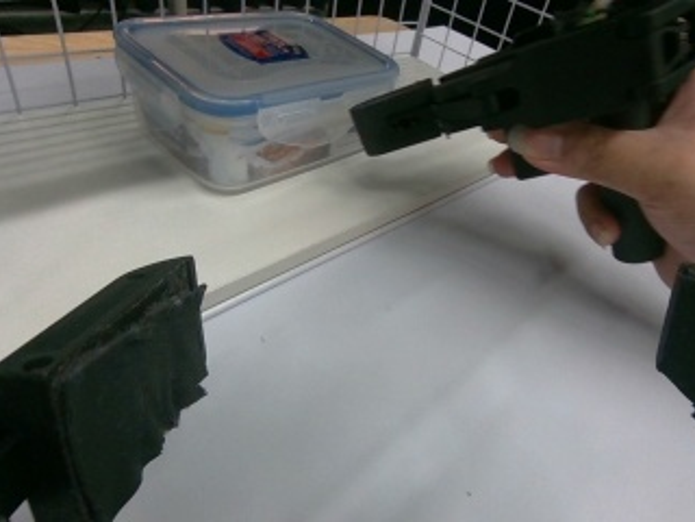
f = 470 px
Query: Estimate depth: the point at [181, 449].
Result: Relative to the camera, the point at [181, 449] sits at a depth of 156 mm.
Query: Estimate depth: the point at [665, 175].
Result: Relative to the camera, the point at [665, 175] sits at a depth of 167 mm.
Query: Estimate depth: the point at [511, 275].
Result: Relative to the camera, the point at [511, 275] sits at a depth of 247 mm.
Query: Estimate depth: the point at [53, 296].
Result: Relative to the camera, the point at [53, 296] sits at a depth of 175 mm.
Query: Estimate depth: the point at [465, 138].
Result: Relative to the camera, the point at [465, 138] sits at a depth of 324 mm.
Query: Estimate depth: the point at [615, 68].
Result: Relative to the camera, the point at [615, 68] sits at a depth of 155 mm.
